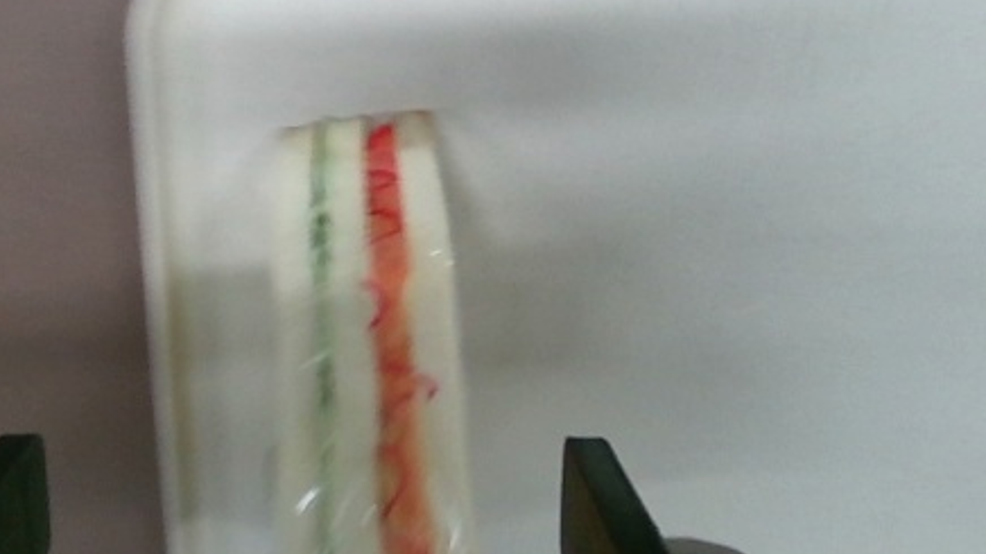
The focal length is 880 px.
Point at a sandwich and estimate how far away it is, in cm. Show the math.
Position in the image: (376, 385)
Edges: (278, 400), (464, 394)
Span in the image = √((464 − 278)² + (400 − 394)²) = 186 px
True span ≈ 4.9 cm
Distance = focal length × true span / span in the image = 880 × 4.9 / 186 = 23.2 cm
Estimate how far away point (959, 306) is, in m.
0.30
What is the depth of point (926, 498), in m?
0.32
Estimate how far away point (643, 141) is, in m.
0.28
